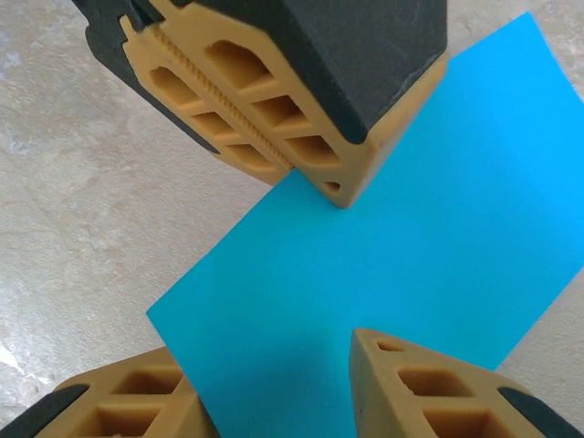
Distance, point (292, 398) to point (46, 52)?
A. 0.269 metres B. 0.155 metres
B

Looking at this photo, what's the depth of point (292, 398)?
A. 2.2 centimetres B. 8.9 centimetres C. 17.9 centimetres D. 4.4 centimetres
B

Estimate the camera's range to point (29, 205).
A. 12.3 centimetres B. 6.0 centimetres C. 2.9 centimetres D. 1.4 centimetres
A

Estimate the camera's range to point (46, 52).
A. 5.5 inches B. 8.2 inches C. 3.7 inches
A

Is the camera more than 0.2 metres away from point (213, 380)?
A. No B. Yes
A

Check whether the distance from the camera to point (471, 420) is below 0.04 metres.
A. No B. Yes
A

